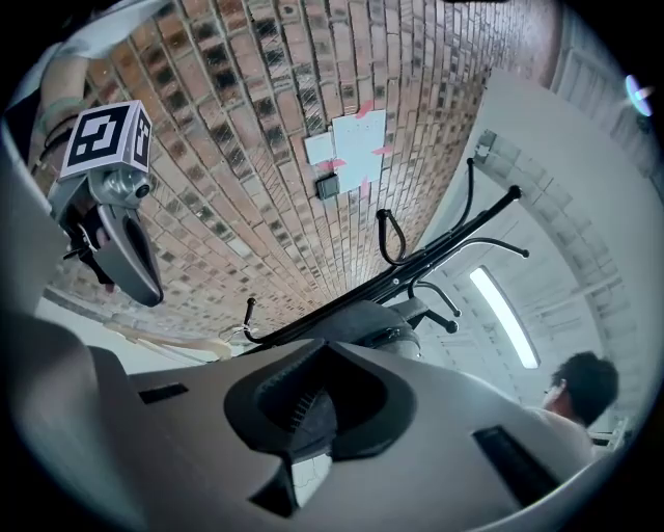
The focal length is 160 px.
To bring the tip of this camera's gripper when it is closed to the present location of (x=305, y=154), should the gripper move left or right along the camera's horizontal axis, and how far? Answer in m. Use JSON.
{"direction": "left", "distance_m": 0.066}

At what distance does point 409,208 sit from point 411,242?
0.615 meters

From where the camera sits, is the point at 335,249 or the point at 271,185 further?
the point at 335,249

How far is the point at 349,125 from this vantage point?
0.400 m

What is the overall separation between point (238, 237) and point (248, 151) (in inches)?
12.63

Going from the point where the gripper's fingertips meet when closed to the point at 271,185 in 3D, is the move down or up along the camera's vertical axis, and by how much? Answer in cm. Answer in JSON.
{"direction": "up", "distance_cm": 30.8}

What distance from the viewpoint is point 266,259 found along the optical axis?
0.725 m

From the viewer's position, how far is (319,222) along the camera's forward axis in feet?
2.306

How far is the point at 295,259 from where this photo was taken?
0.836 meters

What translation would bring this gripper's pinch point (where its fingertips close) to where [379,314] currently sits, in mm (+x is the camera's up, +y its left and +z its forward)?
(-3, -62, 57)

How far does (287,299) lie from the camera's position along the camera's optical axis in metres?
1.189

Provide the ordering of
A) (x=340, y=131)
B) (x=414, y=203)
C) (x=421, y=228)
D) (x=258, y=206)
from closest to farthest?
(x=340, y=131) < (x=258, y=206) < (x=414, y=203) < (x=421, y=228)

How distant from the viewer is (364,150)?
1.636 feet

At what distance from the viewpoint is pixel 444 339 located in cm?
231.4

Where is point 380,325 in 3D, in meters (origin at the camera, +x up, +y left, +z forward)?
(-0.063, -0.052, 0.150)

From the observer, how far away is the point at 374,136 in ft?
1.520

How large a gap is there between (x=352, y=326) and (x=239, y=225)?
0.550m

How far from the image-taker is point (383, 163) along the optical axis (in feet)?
1.902

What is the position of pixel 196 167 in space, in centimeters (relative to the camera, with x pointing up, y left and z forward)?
(25.5, 35.2, 30.3)

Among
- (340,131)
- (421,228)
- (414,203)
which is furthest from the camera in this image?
(421,228)

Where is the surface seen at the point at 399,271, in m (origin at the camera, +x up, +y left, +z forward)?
(-0.015, -0.135, 0.283)

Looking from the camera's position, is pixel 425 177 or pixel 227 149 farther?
pixel 425 177

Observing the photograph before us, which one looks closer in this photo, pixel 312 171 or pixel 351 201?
pixel 312 171

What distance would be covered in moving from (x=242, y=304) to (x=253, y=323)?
41.5cm

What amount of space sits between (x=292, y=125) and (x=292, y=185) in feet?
0.638

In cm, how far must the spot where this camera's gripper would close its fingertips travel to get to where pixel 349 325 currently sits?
4.8

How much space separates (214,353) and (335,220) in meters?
0.689
